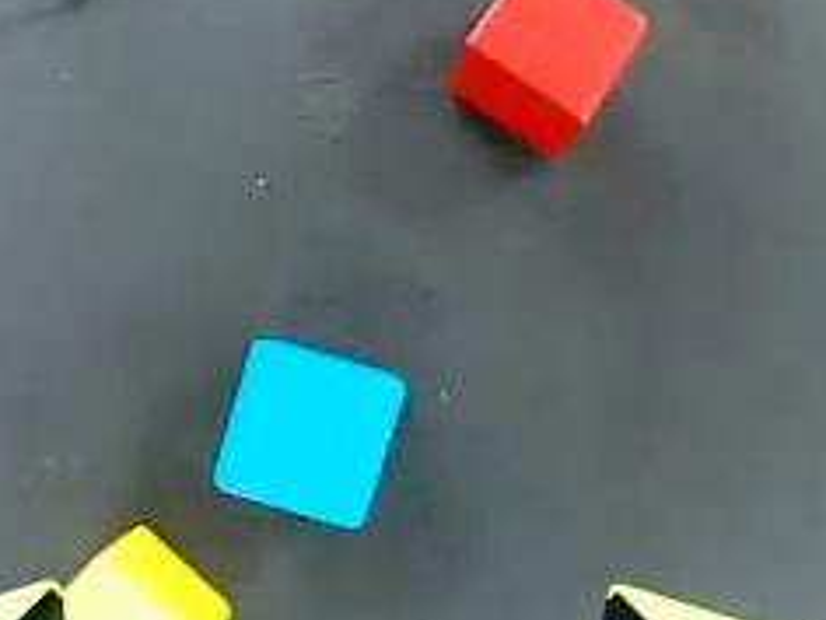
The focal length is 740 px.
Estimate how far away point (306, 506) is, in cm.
13.5
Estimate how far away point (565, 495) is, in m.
0.163
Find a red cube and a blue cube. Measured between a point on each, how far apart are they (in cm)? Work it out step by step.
Red cube: pixel (558, 33), depth ~ 13.9 cm
Blue cube: pixel (316, 415), depth ~ 13.7 cm
Offset in the image plane ~ 9.2 cm
Depth offset = 13.9 - 13.7 = 0.2 cm
Distance = sqrt(offset in the image plane**2 + depth offset**2) = sqrt(9.2**2 + 0.2**2) = 9.2 cm
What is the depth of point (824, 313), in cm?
16.1
